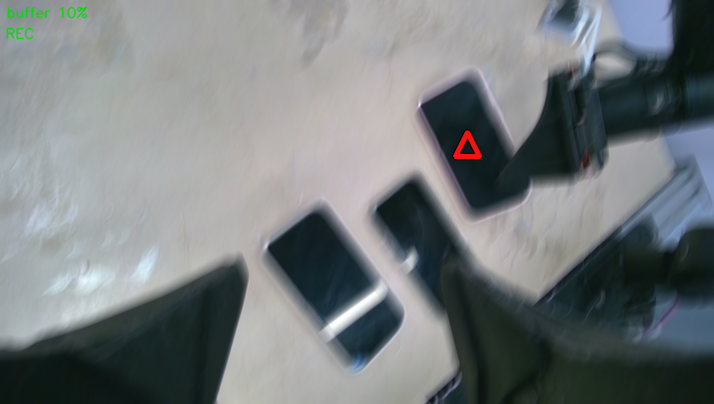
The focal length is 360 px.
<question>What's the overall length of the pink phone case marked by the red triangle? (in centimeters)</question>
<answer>16.6</answer>
